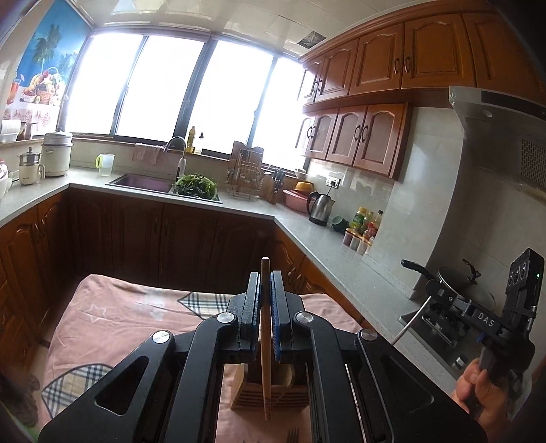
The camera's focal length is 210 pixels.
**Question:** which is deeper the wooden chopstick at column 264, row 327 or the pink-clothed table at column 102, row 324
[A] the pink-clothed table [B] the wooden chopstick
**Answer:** A

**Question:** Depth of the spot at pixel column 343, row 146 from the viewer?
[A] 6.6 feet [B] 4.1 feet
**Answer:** B

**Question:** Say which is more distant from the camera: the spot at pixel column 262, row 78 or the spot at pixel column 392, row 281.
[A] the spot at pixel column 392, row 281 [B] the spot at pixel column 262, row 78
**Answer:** B

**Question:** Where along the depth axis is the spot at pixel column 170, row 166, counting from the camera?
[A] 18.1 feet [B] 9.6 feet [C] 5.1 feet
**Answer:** C

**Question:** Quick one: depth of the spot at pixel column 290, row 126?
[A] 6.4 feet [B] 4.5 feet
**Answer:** A

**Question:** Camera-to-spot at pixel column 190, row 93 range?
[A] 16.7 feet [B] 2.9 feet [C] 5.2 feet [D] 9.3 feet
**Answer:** C

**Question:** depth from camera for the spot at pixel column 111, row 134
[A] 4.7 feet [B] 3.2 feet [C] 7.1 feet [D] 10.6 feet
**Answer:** A

